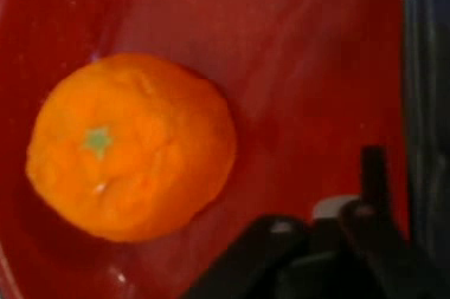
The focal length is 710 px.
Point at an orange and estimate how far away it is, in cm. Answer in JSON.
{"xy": [130, 144], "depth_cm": 21.6}
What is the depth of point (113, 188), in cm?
21.3
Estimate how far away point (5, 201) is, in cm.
23.7
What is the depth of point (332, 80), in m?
0.270
